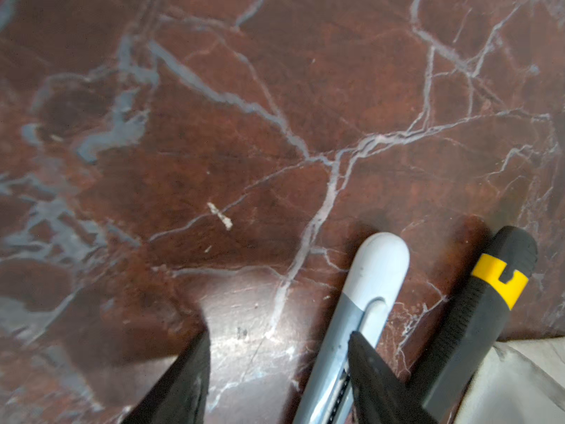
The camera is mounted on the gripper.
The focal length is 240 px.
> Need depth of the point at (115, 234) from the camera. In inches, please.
3.0 inches
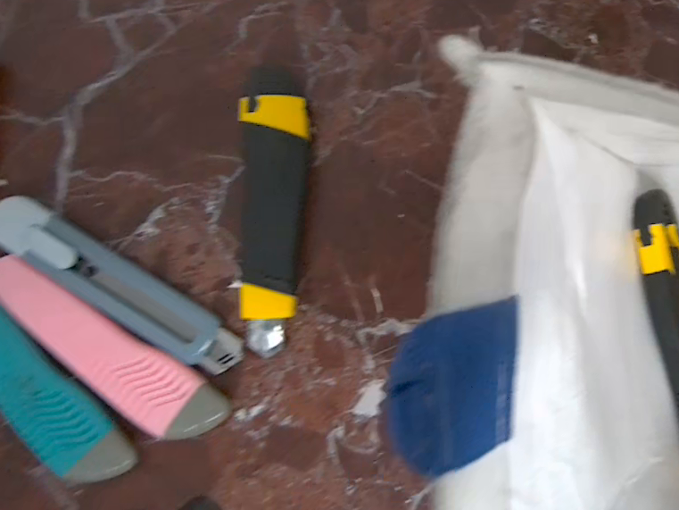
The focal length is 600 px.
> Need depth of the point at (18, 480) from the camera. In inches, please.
15.7 inches
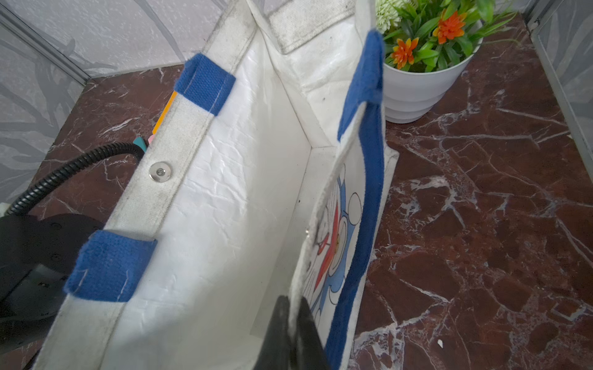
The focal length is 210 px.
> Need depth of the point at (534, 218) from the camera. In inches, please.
10.7 inches
